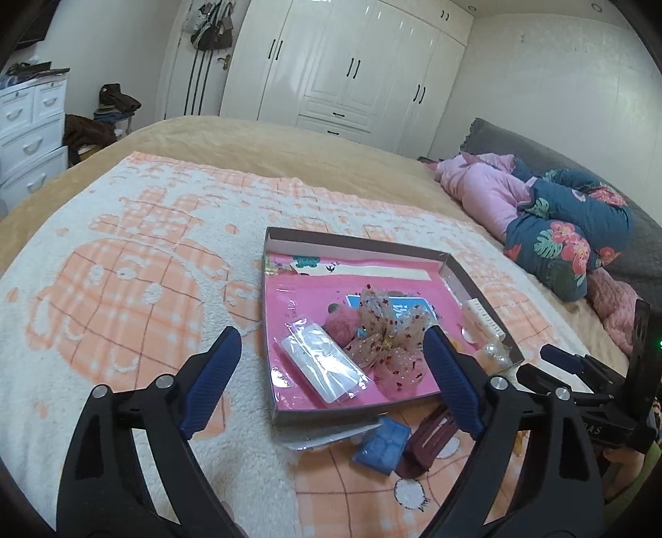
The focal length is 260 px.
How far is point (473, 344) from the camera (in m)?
0.29
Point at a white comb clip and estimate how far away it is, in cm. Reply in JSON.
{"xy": [481, 329], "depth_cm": 27.9}
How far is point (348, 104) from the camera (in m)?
2.25
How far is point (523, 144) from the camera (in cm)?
134.1
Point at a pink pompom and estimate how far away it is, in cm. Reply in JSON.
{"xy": [343, 322], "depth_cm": 22.9}
